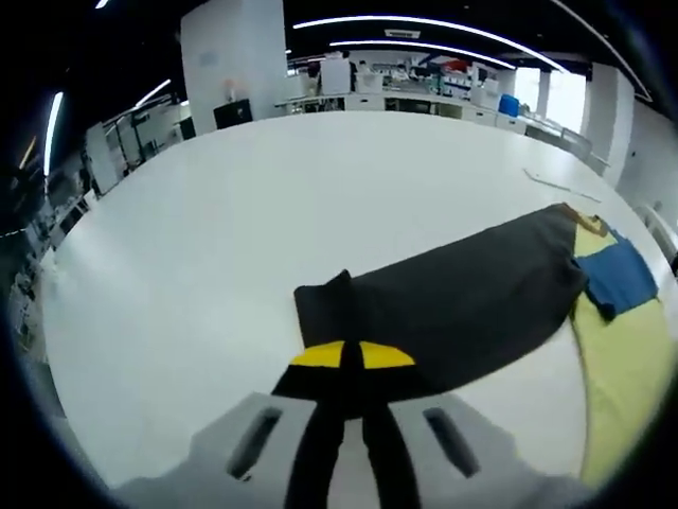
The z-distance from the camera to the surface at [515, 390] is 93 mm.
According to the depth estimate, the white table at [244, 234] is 240 mm from the camera.
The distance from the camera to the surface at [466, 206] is 247 mm.
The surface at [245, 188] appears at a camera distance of 333 mm.
